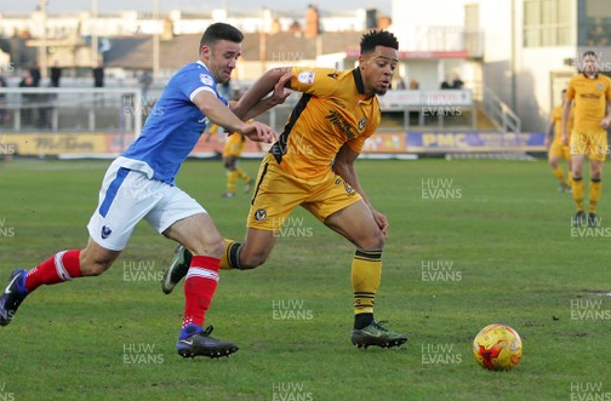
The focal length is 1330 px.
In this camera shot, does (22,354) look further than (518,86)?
No

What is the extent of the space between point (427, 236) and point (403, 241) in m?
0.83

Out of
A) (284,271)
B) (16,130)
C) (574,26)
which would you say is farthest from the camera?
(574,26)

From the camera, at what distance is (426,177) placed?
35.5 metres

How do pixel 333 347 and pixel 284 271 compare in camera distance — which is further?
pixel 284 271

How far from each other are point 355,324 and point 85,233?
1023cm

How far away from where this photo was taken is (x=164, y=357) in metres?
8.81

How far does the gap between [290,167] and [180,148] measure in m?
0.97

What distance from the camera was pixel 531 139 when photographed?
52.5 meters

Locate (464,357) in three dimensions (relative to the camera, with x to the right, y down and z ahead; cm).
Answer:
(106, 104, 879)

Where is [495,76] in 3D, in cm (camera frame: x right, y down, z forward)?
(902, -588, 6304)

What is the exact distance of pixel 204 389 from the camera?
772 centimetres

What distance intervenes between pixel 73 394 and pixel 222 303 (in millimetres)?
4127

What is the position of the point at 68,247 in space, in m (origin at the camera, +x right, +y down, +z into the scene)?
(-3.03, 0.60, 16.95)

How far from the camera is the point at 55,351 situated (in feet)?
29.5

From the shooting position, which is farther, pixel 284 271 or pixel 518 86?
pixel 518 86

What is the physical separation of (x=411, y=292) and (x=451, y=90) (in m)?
45.4

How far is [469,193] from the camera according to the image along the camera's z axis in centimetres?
2849

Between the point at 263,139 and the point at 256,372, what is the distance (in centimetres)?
145

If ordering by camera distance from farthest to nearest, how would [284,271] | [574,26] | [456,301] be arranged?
[574,26] → [284,271] → [456,301]

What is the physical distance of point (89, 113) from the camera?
4544 cm

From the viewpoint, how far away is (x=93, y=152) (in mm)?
45350

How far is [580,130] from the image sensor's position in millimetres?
20024
